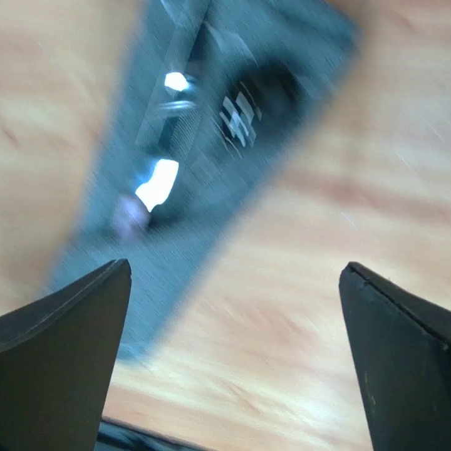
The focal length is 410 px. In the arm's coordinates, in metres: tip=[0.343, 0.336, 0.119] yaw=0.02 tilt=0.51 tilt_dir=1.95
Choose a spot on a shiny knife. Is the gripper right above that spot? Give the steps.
Shiny knife: pixel (161, 181)
Where the gripper would land: (266, 188)
Offset right in the image ~ -0.055 m
Offset up in the image ~ 0.010 m
Image right, in the arm's axes = (cos(yaw), sin(yaw)) = (cos(0.02), sin(0.02)) = (1.000, 0.020)
Image up, in the arm's axes = (-sin(yaw), cos(yaw)) = (-0.020, 1.000)
Move = offset right * image right + offset up * image up = -0.055 * (1.000, 0.020) + 0.010 * (-0.020, 1.000) = (-0.055, 0.009) m
Goal = tip + move = (0.343, 0.336) + (-0.055, 0.009) = (0.288, 0.345) m
Length of the move = sqrt((-0.055)**2 + 0.009**2) = 0.056 m
Lined up (within 0.02 m)? 0.056 >= 0.02, so no
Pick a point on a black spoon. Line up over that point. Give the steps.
Black spoon: pixel (257, 98)
Where the gripper would land: (266, 188)
Offset right in the image ~ -0.002 m
Offset up in the image ~ 0.054 m
Image right, in the arm's axes = (cos(yaw), sin(yaw)) = (cos(0.02), sin(0.02)) = (1.000, 0.020)
Image up, in the arm's axes = (-sin(yaw), cos(yaw)) = (-0.020, 1.000)
Move = offset right * image right + offset up * image up = -0.002 * (1.000, 0.020) + 0.054 * (-0.020, 1.000) = (-0.003, 0.054) m
Goal = tip + move = (0.343, 0.336) + (-0.003, 0.054) = (0.340, 0.390) m
Length of the move = sqrt((-0.003)**2 + 0.054**2) = 0.054 m
Lined up to begin with (within 0.02 m)? 0.054 >= 0.02, so no
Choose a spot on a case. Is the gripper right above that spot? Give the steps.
Case: pixel (192, 221)
Where the gripper would land: (266, 188)
Offset right in the image ~ -0.039 m
Offset up in the image ~ -0.014 m
Image right, in the arm's axes = (cos(yaw), sin(yaw)) = (cos(0.02), sin(0.02)) = (1.000, 0.020)
Image up, in the arm's axes = (-sin(yaw), cos(yaw)) = (-0.020, 1.000)
Move = offset right * image right + offset up * image up = -0.039 * (1.000, 0.020) + (-0.014) * (-0.020, 1.000) = (-0.039, -0.015) m
Goal = tip + move = (0.343, 0.336) + (-0.039, -0.015) = (0.304, 0.321) m
Length of the move = sqrt((-0.039)**2 + (-0.015)**2) = 0.042 m
Lined up (within 0.02 m)? 0.042 >= 0.02, so no
